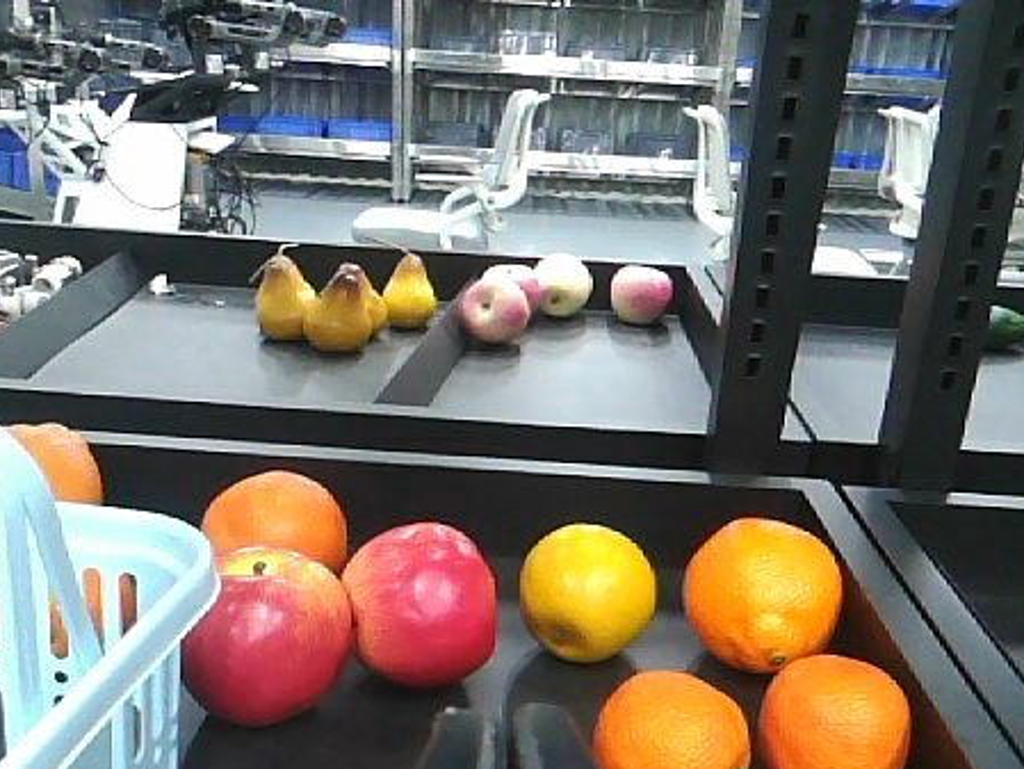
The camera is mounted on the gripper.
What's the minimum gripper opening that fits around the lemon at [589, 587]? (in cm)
Probably around 8.0 centimeters.
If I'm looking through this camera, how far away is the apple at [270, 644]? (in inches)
I'd say 22.1 inches.
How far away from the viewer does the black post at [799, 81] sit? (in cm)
Close to 71.2 centimeters.
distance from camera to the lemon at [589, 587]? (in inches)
About 25.5 inches from the camera.
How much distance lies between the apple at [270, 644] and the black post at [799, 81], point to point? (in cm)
Roughly 47.7 centimeters.
